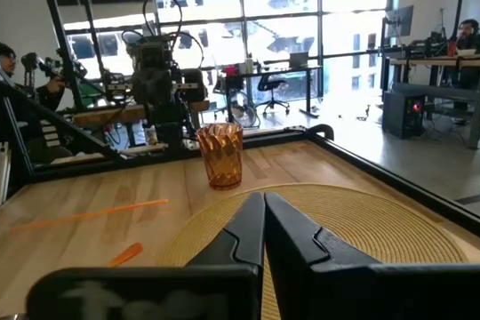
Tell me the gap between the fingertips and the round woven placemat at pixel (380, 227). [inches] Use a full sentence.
The round woven placemat at pixel (380, 227) is located 13.9 in from the end effector's fingertips.
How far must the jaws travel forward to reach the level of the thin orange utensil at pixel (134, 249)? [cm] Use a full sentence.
Along the tool axis, the thin orange utensil at pixel (134, 249) sits beyond the tool tip by 23.8 cm.
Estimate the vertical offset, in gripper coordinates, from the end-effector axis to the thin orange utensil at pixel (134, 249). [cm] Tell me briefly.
It's 20.5 cm down.
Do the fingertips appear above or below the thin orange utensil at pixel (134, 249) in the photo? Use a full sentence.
In the photo, the fingertips are above the thin orange utensil at pixel (134, 249).
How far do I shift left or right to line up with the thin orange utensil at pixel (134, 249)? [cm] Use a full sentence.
The arm's lateral step to align the jaws with the thin orange utensil at pixel (134, 249) is 16.2 cm left.
